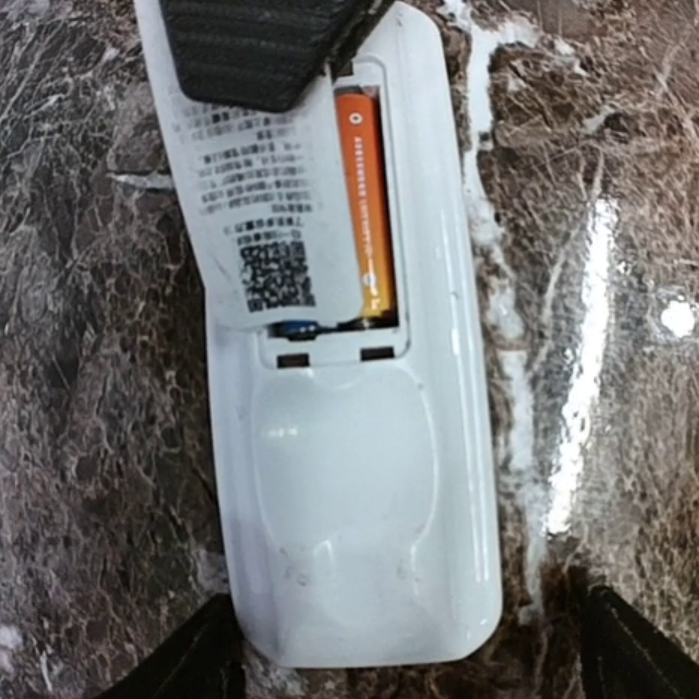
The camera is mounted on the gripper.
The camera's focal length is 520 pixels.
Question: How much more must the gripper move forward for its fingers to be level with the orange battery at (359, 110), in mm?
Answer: About 35 mm along the axis.

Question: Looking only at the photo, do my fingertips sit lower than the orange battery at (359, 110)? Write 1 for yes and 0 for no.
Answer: 1.

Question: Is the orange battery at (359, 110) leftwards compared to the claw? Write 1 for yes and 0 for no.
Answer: 1

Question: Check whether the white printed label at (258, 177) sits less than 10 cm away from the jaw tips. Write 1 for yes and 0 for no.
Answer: 1

